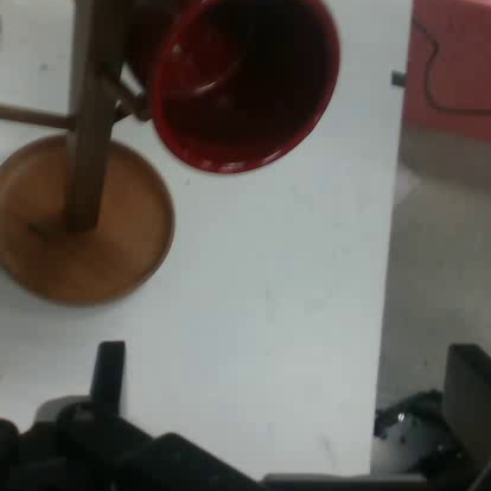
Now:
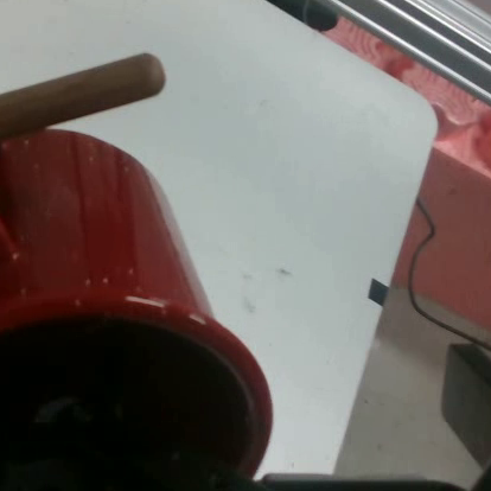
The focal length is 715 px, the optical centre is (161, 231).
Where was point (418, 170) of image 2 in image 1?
out of view
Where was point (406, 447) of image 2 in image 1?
[464, 259]
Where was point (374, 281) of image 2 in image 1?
[394, 71]
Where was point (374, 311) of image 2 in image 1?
[398, 92]
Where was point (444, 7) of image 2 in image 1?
out of view
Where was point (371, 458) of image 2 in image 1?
[436, 273]
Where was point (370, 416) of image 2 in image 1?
[427, 241]
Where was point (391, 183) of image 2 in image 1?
[390, 0]
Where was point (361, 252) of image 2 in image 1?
[379, 54]
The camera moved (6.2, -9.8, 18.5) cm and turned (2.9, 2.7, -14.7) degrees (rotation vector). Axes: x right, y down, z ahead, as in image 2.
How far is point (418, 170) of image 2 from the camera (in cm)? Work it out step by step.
Match in image 1: out of view, so can't triangulate
Depth: about 58.9 cm
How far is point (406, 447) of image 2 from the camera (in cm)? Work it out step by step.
Match in image 1: (464, 259)
Lens distortion: small
Corrected for the turn = (464, 259) rotated by (-2.9, -2.7, 14.7) degrees = (406, 365)
Shift in y = 365 - 447 = -82 px
Pixels from centre = 365 - 231 = 134 px
Depth = (focal length * move down - pixels from centre * move ahead) / shift = (715 * (-9.8) - 134 * 18.5) / (-82) = (-7007 - 2479) / (-82) = -9486 / (-82) = 115.7 cm
